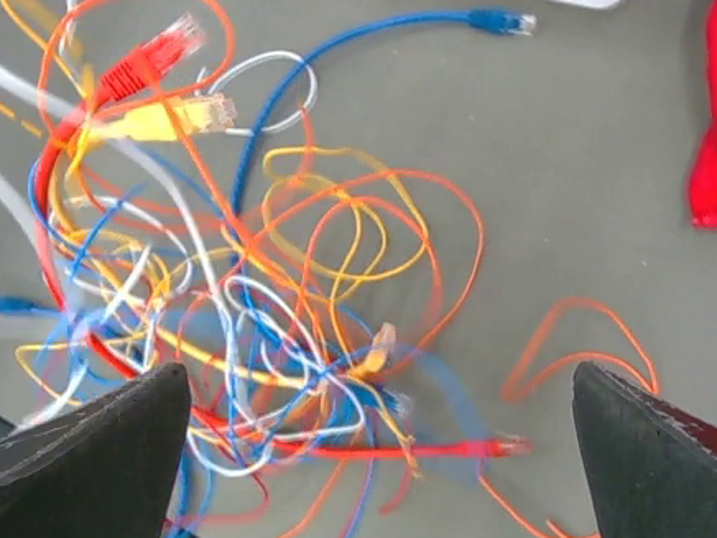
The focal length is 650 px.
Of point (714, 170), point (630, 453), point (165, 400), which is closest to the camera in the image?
point (630, 453)

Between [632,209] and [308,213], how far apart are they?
0.677 feet

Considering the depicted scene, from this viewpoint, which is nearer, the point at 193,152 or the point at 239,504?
the point at 239,504

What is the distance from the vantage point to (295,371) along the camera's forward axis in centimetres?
40.9

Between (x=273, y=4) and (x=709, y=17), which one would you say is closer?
(x=709, y=17)

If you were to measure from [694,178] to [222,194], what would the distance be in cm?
30.6

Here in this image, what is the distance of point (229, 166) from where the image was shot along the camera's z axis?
470 mm

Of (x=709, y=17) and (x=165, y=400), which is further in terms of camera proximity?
(x=709, y=17)

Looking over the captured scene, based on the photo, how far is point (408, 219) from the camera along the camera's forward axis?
415mm

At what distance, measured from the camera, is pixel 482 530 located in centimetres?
35.4

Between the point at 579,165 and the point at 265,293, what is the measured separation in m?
0.216

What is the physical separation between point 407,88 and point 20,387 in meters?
0.353

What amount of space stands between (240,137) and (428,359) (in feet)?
0.704

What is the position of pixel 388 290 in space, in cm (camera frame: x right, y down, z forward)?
(2.0, 1.4, 40.7)

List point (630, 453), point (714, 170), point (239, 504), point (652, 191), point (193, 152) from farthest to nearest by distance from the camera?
point (193, 152) → point (239, 504) → point (652, 191) → point (714, 170) → point (630, 453)

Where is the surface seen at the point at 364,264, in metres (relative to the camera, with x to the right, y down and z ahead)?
(0.004, -0.003, 0.417)

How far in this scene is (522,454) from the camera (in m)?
0.357

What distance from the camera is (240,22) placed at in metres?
0.503

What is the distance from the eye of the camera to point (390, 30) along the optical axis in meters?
0.457

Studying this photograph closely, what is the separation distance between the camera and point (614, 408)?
11.9 cm

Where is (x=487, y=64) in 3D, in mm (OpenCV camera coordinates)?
(86, -135, 427)

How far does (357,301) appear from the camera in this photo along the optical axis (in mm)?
412

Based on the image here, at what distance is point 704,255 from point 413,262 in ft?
0.557
